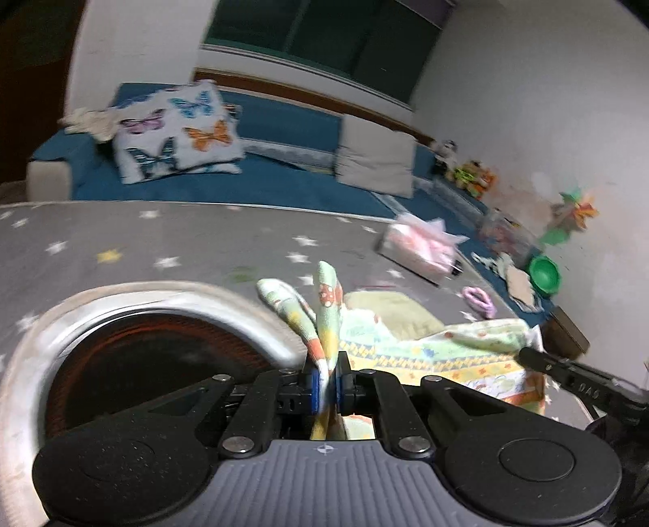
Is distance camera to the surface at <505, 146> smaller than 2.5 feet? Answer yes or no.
No

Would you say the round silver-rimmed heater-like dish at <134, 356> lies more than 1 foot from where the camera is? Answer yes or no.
No

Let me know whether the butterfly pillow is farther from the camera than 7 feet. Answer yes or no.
No

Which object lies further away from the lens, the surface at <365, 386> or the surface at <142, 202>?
The surface at <142, 202>

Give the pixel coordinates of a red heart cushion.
No red heart cushion in this image

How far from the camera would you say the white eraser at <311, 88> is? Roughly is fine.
Not in the image

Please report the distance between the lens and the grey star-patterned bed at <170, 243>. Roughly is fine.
1 foot

